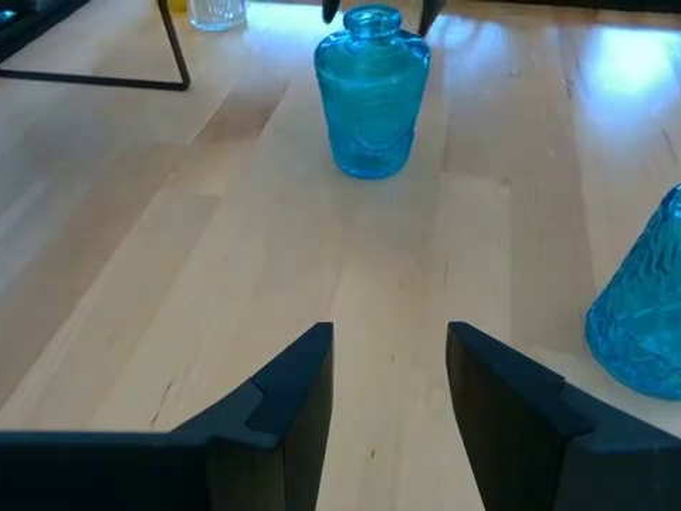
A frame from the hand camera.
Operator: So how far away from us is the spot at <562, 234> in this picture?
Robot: Around 27.3 cm.
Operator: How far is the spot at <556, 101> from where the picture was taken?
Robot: Close to 36.5 cm.
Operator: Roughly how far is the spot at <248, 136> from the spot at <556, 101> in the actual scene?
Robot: Looks like 24.5 cm.
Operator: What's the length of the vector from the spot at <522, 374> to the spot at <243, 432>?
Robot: Somewhere around 4.7 cm.
